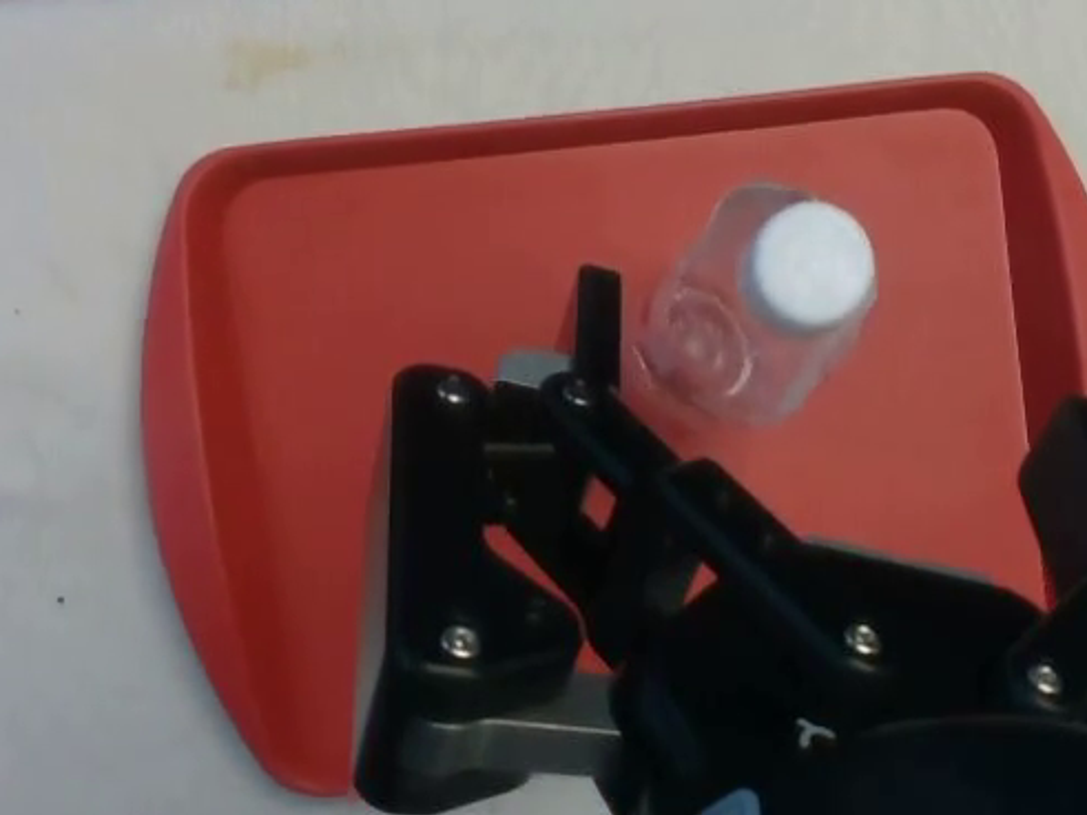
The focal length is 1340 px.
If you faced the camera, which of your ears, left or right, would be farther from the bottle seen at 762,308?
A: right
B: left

A

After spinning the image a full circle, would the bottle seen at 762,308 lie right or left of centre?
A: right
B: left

A

